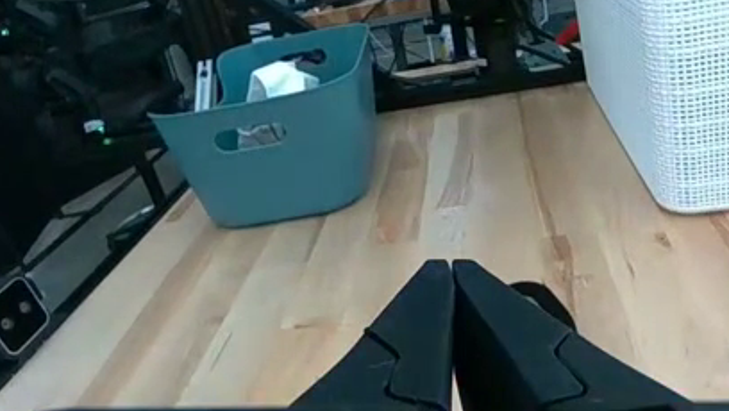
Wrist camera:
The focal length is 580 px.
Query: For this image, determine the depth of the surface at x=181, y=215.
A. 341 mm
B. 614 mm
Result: B
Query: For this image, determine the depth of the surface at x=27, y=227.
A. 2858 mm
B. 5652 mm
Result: A
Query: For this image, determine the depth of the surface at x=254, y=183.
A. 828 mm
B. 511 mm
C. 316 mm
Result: B
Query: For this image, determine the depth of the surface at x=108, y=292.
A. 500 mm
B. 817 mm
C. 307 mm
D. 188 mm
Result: A
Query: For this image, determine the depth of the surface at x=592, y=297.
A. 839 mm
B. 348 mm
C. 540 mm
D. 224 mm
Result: B
